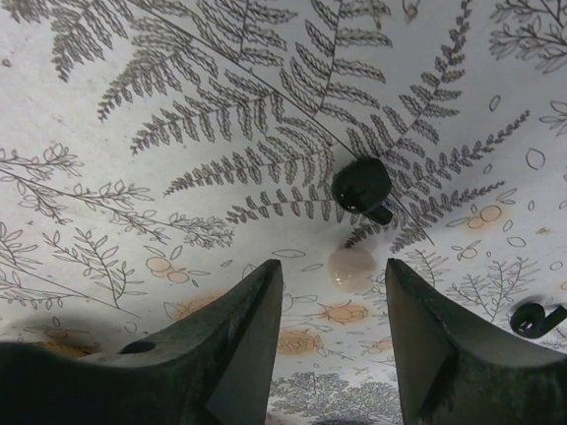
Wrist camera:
closer to camera (the point at (x=124, y=273) vs the point at (x=313, y=151)): The point at (x=313, y=151)
closer to camera (the point at (x=512, y=10) vs the point at (x=122, y=111)): The point at (x=512, y=10)
closer to camera (the point at (x=362, y=110) vs the point at (x=307, y=300)): The point at (x=362, y=110)
the point at (x=375, y=408) camera depth: 0.31 m
true distance the point at (x=375, y=408) to the point at (x=512, y=10): 0.29 m
